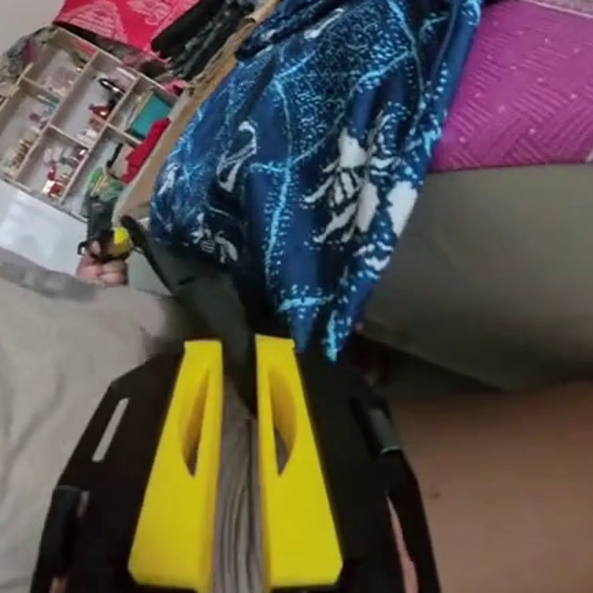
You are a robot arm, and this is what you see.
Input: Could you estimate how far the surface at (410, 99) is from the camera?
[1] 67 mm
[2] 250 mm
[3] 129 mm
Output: 2
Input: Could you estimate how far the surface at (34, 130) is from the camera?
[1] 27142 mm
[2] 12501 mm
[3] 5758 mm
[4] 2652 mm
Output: 4
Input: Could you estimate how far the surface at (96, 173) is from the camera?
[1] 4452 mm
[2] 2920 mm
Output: 2
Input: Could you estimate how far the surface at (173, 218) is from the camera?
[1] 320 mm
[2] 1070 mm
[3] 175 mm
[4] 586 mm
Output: 4
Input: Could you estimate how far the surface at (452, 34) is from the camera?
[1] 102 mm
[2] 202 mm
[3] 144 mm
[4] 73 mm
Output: 2
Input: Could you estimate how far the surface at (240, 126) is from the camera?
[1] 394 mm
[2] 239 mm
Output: 1
